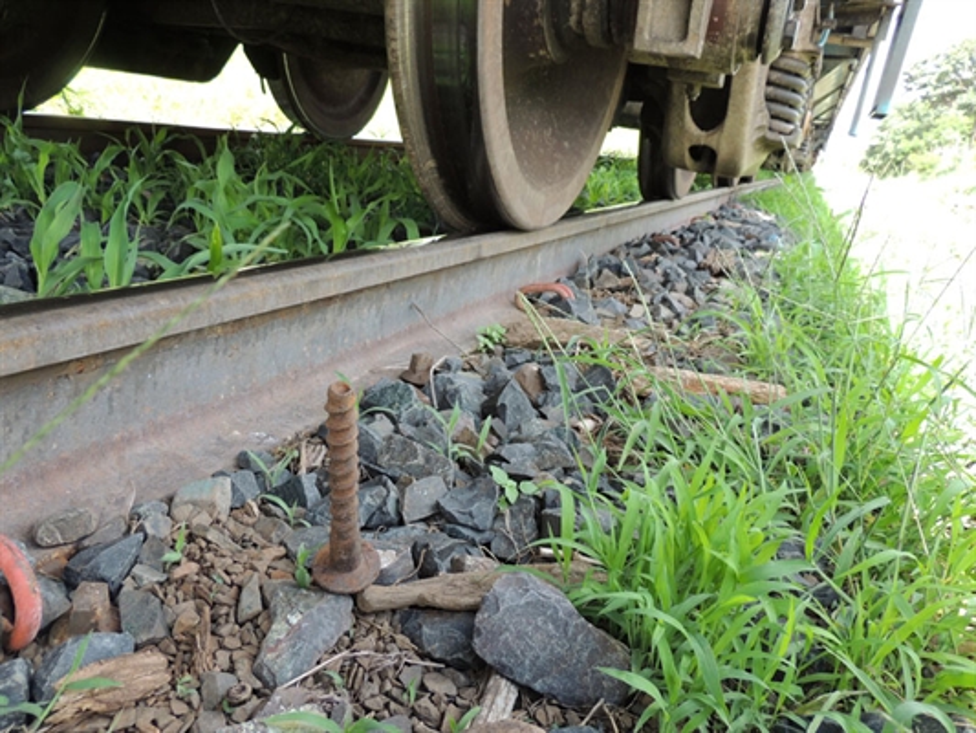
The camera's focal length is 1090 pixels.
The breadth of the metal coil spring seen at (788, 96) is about 0.12 m.
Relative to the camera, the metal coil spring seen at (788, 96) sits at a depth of 3.12 m.
